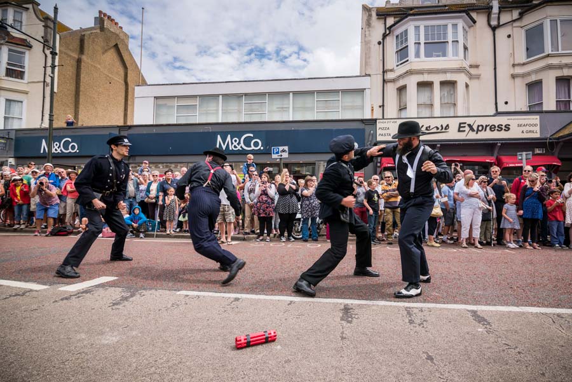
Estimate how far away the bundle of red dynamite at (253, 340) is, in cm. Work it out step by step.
Edge pixels: (234, 343), (277, 335)
Physical size ≈ 34.0 cm
Size in pixels = √((277 - 234)² + (343 - 335)²) = 44 px
Focal length ≈ 330 px
Distance from the camera = focal length · physical size / size in pixels = 330 · 34.0 / 44 = 255.0 cm
